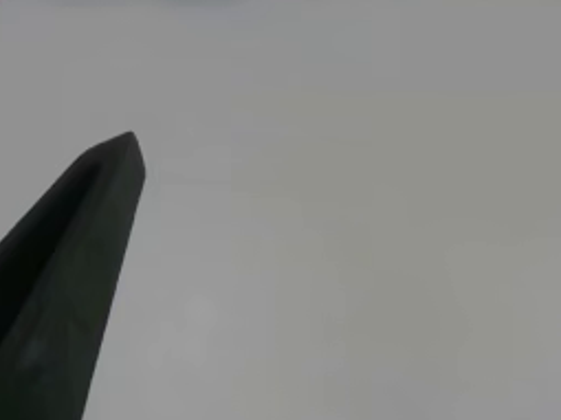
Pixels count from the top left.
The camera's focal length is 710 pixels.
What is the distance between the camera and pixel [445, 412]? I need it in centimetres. approx. 24.2 centimetres
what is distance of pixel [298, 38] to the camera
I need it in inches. approx. 16.4 inches
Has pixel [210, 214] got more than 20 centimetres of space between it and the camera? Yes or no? yes
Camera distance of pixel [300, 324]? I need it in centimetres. approx. 27.3 centimetres
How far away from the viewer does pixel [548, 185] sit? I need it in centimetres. approx. 31.4 centimetres
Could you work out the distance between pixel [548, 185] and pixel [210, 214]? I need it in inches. approx. 6.1 inches
